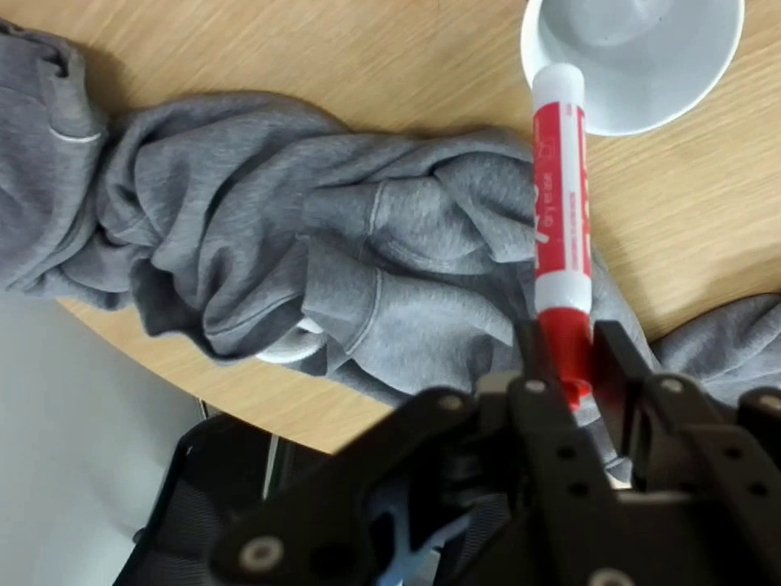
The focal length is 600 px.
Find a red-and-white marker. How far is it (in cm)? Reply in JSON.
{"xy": [561, 194], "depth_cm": 17.9}
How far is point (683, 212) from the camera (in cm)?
42.8
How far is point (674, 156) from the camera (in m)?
0.396
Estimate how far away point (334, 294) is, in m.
0.357
